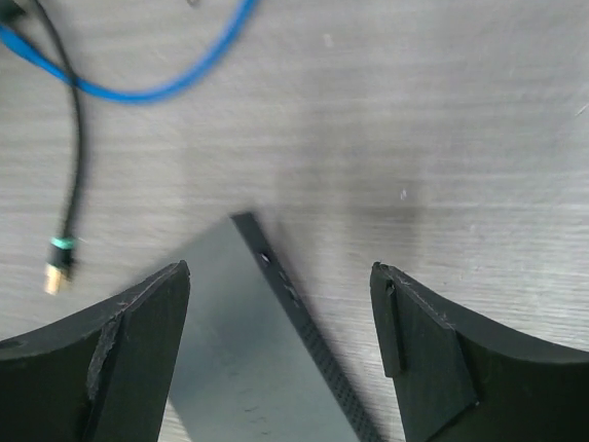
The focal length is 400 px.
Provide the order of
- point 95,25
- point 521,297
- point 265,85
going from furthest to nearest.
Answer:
1. point 95,25
2. point 265,85
3. point 521,297

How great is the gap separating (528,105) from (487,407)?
0.551ft

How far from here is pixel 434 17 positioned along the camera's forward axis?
0.20 m

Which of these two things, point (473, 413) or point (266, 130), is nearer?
point (473, 413)

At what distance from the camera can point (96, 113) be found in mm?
266

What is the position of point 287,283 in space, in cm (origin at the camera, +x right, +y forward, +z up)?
(-0.4, 23.0, -3.5)

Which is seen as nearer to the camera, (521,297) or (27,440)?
(27,440)

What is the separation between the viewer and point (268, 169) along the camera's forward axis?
0.23 m

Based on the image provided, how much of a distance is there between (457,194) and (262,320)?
120mm

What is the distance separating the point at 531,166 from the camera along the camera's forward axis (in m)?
0.19

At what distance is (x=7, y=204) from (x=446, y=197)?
0.31 m

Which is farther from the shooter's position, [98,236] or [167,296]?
[98,236]

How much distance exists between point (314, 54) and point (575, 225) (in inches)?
6.10

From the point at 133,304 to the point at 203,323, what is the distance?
134 millimetres

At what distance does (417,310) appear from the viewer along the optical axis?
0.10 m

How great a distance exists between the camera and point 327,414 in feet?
0.69

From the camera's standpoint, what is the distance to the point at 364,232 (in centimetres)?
22.0

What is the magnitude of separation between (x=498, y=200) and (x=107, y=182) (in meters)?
0.24

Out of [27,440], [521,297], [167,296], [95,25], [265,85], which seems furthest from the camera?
[95,25]

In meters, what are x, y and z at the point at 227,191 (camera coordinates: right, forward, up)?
(-0.040, 0.242, 0.018)

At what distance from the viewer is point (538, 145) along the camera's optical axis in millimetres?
191

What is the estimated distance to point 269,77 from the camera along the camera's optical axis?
227 mm

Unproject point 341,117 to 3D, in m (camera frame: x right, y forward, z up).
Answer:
(0.025, 0.217, 0.056)
